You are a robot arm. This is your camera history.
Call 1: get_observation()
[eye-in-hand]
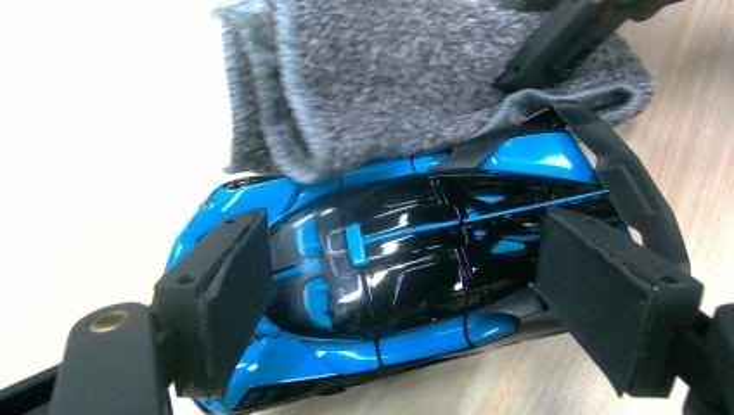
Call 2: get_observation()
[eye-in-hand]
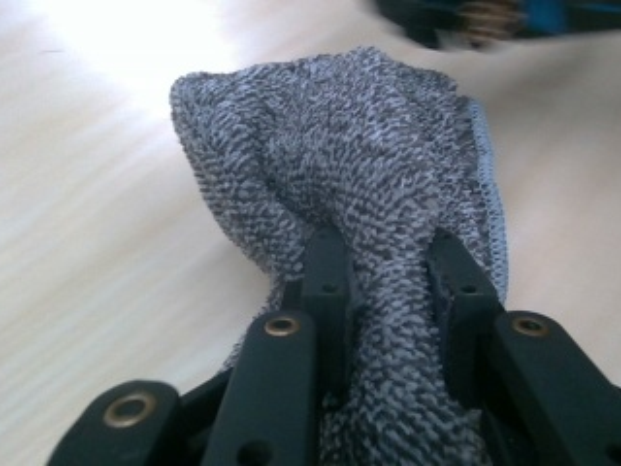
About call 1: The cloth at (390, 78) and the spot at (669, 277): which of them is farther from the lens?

The cloth at (390, 78) is further away.

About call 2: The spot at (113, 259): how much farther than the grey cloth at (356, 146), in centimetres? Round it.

My estimate is 8 centimetres.

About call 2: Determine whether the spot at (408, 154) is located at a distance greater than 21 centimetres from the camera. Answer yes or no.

No

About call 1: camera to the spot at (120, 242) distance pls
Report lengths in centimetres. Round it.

About 14 centimetres.

